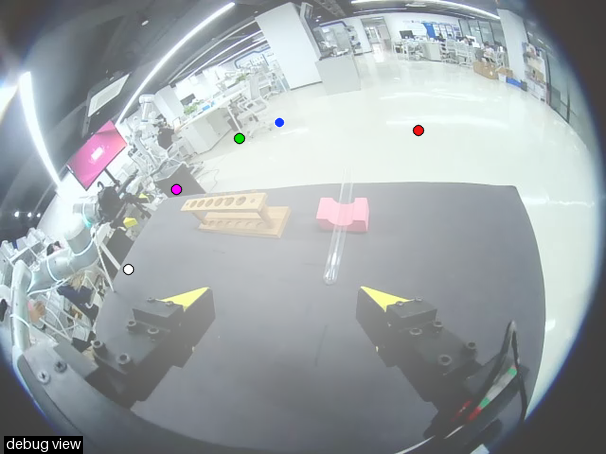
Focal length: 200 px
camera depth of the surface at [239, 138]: 3.25 m
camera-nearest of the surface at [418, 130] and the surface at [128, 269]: the surface at [128, 269]
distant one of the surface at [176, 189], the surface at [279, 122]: the surface at [279, 122]
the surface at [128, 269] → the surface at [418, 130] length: 2.57 m
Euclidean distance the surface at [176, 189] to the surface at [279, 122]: 2.01 m
